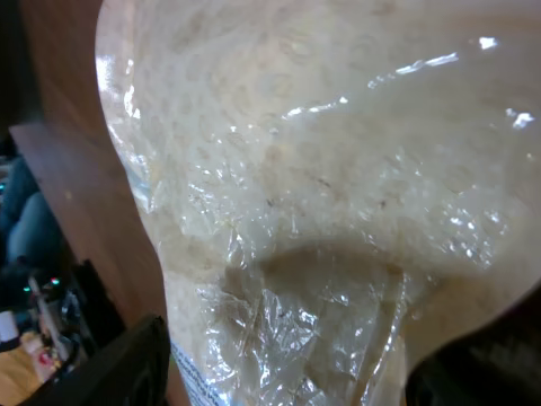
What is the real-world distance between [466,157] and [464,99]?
11 millimetres

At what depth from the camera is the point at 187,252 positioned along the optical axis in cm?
13.9

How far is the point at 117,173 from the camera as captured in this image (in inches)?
9.30

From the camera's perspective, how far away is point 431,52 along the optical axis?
0.065 metres

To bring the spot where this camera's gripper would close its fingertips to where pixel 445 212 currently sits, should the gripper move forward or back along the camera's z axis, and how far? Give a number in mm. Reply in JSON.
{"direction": "back", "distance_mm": 24}

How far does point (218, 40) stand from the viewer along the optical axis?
0.108 m

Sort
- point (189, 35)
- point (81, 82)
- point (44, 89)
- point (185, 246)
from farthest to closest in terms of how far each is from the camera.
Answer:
point (44, 89), point (81, 82), point (185, 246), point (189, 35)

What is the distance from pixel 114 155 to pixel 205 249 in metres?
0.132

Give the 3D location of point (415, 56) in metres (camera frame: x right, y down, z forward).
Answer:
(0.027, -0.028, 0.067)

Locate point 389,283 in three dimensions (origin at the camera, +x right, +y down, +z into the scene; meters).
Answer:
(0.028, 0.019, 0.085)

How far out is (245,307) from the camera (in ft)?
0.388

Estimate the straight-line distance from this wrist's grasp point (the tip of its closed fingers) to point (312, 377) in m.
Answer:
0.019

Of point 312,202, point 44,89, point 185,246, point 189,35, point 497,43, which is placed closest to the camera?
point 497,43

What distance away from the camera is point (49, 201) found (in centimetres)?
47.0

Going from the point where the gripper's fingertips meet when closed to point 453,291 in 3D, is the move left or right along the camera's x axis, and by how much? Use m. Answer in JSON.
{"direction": "right", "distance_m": 0.034}

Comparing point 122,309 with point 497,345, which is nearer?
point 497,345

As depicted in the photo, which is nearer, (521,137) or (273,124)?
(521,137)

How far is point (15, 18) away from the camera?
0.319 metres

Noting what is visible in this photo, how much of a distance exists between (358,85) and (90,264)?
0.375 meters

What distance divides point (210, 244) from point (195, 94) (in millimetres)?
50

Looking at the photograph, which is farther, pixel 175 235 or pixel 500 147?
pixel 175 235

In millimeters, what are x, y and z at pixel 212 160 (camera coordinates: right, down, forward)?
(-18, -14, 118)

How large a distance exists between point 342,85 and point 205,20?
56 millimetres

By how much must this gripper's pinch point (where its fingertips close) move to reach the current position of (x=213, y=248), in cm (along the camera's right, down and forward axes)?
(-2.5, -1.9, 3.2)

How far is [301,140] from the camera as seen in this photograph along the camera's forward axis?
9.1 centimetres

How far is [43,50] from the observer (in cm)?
28.8
